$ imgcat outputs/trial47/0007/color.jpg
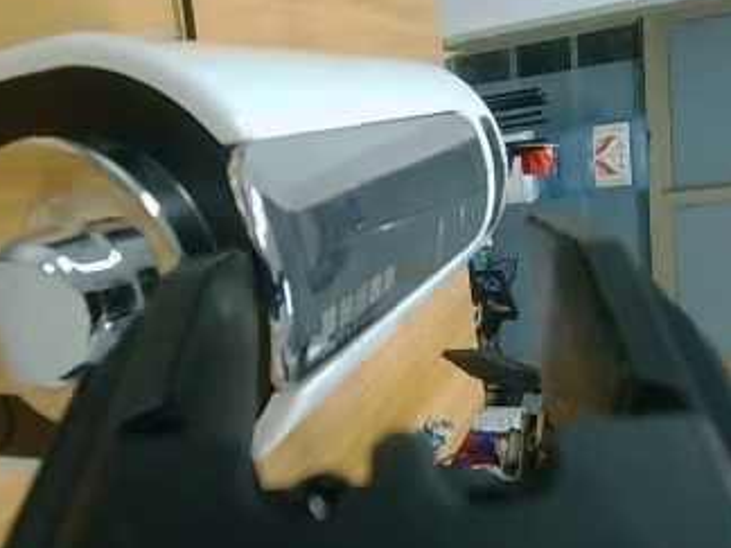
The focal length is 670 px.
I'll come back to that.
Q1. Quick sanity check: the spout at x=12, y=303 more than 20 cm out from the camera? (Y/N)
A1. N.

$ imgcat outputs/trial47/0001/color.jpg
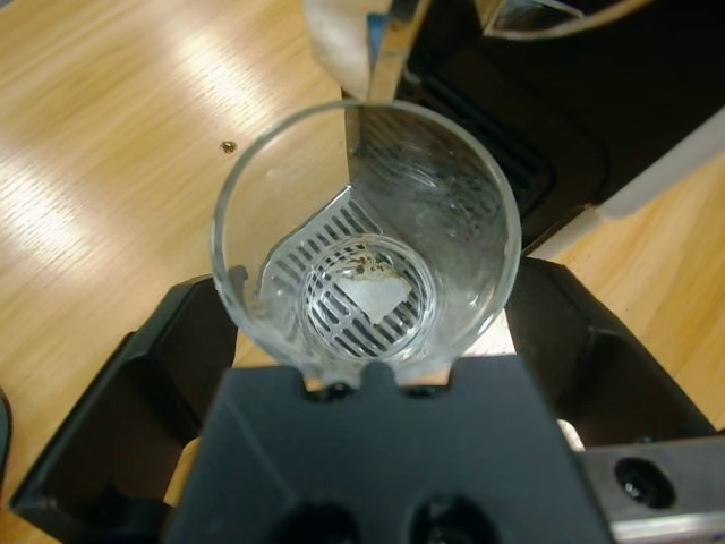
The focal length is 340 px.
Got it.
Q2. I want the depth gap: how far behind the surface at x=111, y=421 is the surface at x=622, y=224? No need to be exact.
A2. 14 cm.

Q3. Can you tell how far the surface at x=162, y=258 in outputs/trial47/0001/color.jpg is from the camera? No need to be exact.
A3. 19 cm.

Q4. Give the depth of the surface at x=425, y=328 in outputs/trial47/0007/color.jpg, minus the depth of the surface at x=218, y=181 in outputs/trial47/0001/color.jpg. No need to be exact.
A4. 66 cm.

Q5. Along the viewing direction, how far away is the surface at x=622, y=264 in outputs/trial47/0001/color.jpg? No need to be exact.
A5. 20 cm.

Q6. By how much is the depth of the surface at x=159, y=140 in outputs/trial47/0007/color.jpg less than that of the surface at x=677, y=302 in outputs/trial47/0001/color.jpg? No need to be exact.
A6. 6 cm.

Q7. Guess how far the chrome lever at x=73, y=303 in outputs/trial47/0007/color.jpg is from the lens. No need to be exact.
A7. 12 cm.

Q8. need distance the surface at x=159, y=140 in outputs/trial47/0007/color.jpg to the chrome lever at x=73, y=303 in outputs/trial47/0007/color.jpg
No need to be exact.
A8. 4 cm.

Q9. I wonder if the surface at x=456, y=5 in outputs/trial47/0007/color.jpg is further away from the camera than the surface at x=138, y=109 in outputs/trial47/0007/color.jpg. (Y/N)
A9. Y.

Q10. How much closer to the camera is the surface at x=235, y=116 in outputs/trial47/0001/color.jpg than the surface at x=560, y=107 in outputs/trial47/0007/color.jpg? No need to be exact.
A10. 228 cm.

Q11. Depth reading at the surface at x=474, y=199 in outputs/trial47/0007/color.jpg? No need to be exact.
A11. 24 cm.

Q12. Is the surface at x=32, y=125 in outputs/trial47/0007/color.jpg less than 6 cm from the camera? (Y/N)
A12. N.

